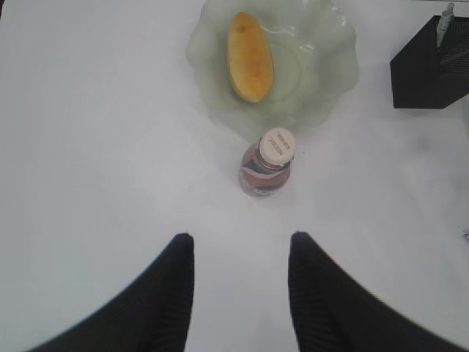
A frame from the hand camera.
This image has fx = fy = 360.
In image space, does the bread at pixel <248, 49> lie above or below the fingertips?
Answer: above
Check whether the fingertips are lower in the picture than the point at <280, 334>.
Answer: no
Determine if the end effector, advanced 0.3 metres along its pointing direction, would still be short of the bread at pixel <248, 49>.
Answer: yes
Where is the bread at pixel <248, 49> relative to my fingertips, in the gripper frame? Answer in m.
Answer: right by 0.011 metres, up by 0.044 metres and forward by 0.365 metres
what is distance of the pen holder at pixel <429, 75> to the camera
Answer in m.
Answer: approximately 0.423 metres
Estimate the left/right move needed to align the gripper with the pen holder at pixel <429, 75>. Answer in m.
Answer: right by 0.221 metres
